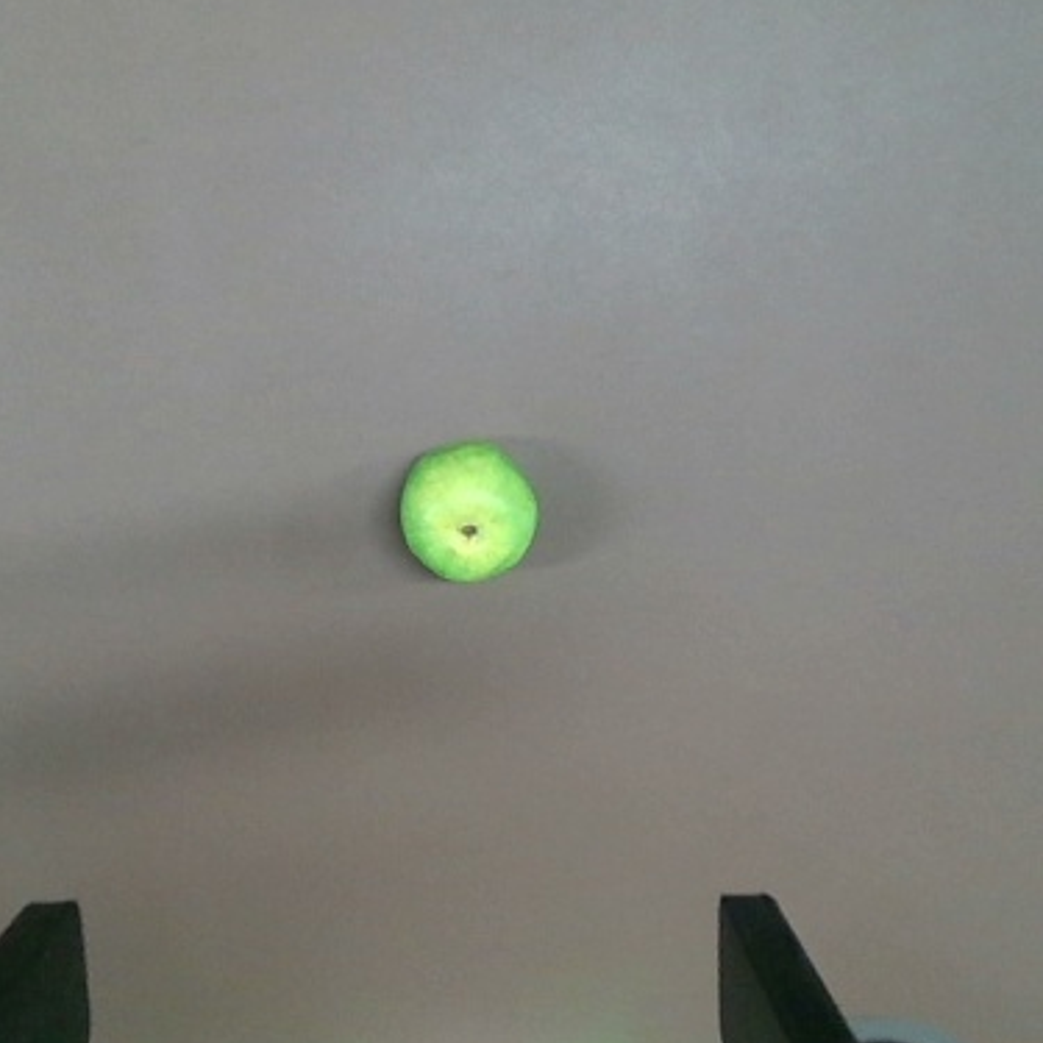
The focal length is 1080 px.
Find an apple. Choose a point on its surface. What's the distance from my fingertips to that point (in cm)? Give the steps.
Where the fingertips would meet: at (402, 919), depth ≈ 16.4 cm
Apple: at (468, 513), depth ≈ 58.0 cm
Ahead = object depth − fingertip depth = 58.0 − 16.4 = 41.6 cm
Right of the fingertips ≈ 0.8 cm
Down from the fingertips ≈ -6.7 cm
Total distance = √(ahead² + right² + down²) = √(41.6² + 0.8² + (-6.7)²) = 42.1 cm
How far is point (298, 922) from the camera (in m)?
0.699
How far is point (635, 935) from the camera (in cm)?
70.1
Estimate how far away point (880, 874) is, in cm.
69.3
